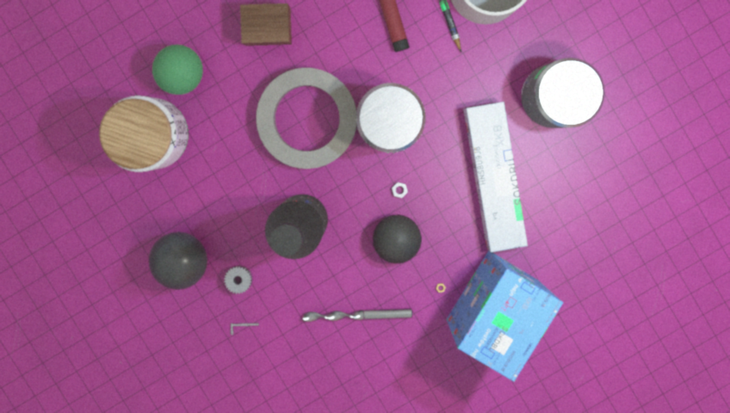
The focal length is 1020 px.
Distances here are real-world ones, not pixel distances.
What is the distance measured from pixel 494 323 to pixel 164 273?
0.373m

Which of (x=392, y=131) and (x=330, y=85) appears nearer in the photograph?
(x=392, y=131)

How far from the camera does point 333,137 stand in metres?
1.198

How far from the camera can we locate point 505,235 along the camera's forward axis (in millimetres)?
1165

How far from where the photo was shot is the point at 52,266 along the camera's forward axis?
121.1cm

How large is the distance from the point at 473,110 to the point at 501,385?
0.329 m

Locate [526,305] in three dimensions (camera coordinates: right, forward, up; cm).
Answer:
(16.5, 104.6, -10.1)

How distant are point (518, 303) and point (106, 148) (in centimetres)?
46.7

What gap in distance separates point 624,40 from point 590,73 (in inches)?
5.28

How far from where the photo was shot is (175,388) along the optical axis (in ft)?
4.006

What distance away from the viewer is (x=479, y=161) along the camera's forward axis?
115.9 centimetres

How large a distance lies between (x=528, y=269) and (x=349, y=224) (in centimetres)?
21.9

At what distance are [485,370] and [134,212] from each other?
1.493 ft

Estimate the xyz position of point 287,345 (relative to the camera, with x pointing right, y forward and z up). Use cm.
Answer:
(-9.2, 121.6, -16.5)

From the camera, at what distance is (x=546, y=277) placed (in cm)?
120.8

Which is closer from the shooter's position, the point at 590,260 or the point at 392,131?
the point at 392,131

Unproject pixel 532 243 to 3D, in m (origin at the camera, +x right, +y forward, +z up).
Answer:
(0.197, 1.205, -0.043)

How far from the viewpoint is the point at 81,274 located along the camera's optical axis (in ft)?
3.976

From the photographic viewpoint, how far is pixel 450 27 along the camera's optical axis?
3.870 ft

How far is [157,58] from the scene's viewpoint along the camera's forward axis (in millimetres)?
1148

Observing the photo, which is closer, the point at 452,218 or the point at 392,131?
the point at 392,131
